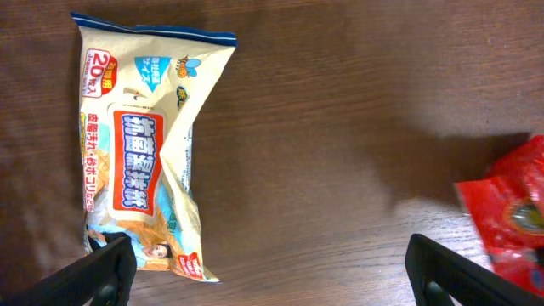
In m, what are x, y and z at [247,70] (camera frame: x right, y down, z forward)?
(-0.023, -0.077, 0.254)

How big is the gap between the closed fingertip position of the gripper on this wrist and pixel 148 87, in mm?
168

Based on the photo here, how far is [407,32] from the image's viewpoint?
255mm

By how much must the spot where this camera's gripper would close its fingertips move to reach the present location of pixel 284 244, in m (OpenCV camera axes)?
(0.013, 0.061, 0.192)

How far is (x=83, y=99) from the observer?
0.211m

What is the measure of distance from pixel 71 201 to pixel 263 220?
0.189 m

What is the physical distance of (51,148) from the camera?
25.7 centimetres

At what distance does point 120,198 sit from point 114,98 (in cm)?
8.0

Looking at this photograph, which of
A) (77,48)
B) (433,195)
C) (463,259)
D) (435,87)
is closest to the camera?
(463,259)

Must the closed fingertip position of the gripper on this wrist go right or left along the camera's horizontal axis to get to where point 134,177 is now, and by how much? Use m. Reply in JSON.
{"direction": "left", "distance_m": 0.110}

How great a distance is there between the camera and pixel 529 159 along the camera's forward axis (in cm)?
24.5

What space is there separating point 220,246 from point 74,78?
0.210 m

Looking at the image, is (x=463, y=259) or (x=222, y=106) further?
(x=222, y=106)

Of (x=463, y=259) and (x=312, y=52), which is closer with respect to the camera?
(x=463, y=259)

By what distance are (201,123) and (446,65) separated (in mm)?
240

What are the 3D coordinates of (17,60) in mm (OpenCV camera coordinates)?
(-226, -82, 242)

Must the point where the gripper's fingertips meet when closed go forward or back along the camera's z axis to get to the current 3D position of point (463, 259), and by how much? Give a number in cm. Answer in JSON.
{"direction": "back", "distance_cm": 2.2}

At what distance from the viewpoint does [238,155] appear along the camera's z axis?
0.879 ft

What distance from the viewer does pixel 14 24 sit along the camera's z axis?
0.237m

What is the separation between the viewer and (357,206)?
0.932 feet

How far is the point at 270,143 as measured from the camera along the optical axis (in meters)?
0.267

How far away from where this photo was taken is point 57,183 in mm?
263

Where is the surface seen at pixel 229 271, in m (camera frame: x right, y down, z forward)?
(-0.046, 0.125, 0.290)

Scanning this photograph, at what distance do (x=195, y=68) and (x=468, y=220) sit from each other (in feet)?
1.028

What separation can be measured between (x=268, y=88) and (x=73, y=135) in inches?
7.37

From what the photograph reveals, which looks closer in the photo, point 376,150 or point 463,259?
point 463,259

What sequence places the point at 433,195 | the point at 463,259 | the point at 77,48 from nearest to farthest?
the point at 463,259, the point at 77,48, the point at 433,195
